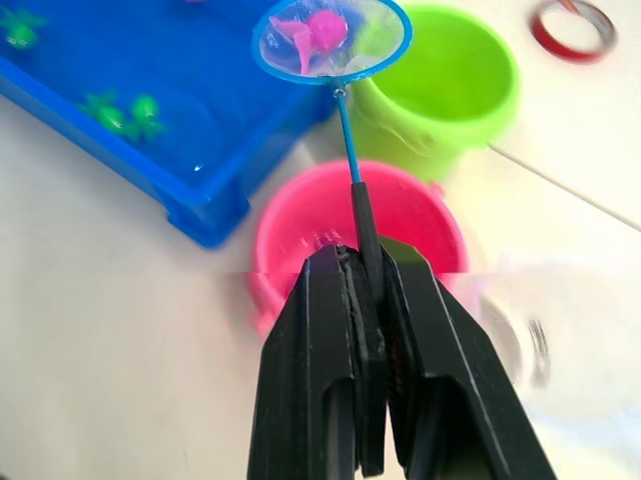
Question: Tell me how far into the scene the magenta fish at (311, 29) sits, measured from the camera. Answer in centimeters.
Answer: About 18.2 cm

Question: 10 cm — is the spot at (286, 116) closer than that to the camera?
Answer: Nope

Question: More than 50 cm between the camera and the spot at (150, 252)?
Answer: Nope

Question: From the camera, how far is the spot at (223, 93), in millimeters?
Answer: About 306 mm

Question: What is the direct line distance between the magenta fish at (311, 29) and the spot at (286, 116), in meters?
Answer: About 0.067 m

